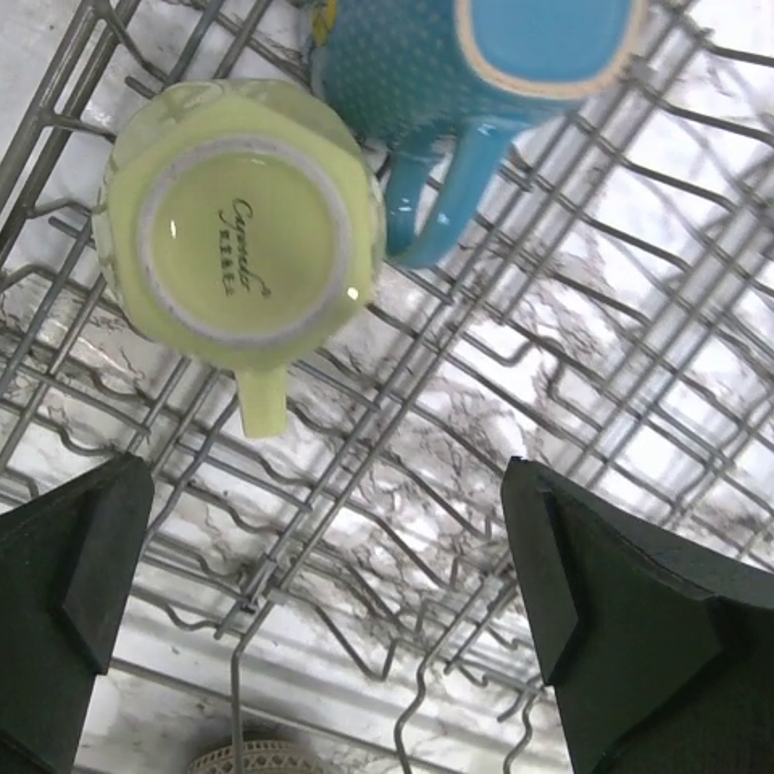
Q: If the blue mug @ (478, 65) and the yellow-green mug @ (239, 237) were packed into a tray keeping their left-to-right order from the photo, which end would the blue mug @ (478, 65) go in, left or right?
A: Right
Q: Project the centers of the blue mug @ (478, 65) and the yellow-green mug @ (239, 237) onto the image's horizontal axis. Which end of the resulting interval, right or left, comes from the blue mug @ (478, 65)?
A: Right
